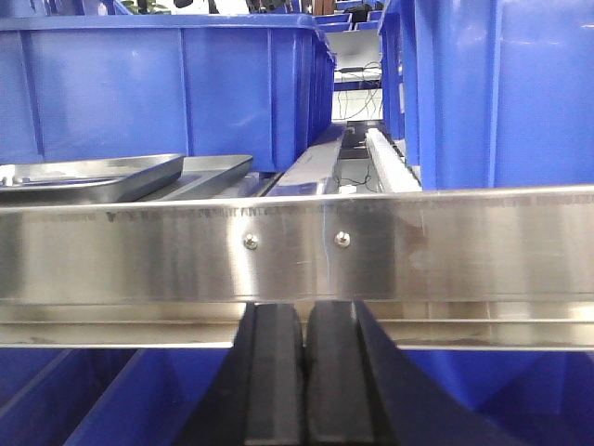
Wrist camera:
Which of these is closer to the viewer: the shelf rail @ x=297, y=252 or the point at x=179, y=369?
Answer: The shelf rail @ x=297, y=252 sits closer.
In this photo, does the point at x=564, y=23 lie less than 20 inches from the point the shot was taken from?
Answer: yes
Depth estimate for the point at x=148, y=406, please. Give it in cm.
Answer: I'd say 83.9 centimetres.
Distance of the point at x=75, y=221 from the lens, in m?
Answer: Looks like 0.267 metres.
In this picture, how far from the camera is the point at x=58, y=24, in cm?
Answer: It's roughly 52.0 centimetres from the lens.
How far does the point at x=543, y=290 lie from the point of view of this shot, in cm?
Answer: About 25.8 centimetres from the camera.
